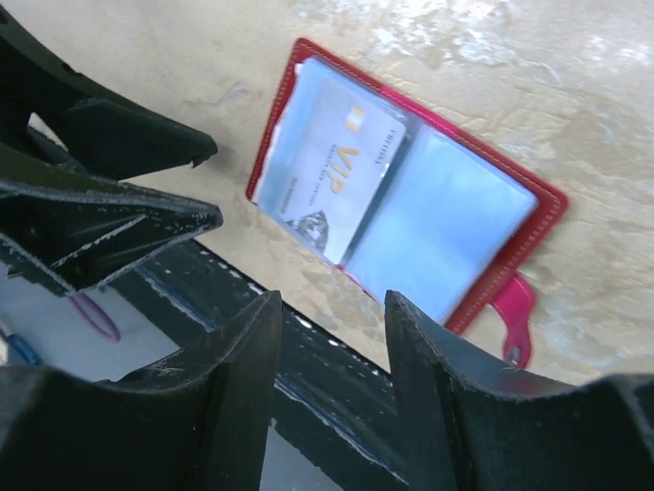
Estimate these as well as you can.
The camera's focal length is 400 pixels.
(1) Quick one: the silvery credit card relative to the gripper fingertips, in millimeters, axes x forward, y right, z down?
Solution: (52, 9, -72)
